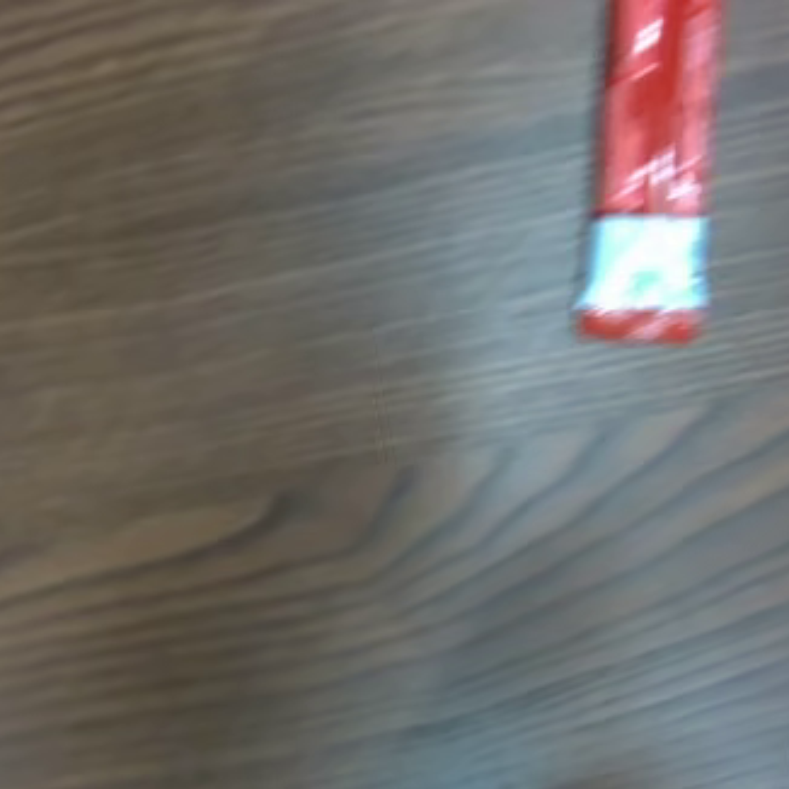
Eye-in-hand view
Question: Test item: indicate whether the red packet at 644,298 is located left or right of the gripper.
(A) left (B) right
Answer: (B)

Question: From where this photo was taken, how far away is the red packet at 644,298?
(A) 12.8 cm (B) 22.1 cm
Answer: (B)

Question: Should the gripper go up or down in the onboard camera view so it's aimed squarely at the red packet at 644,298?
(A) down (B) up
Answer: (B)

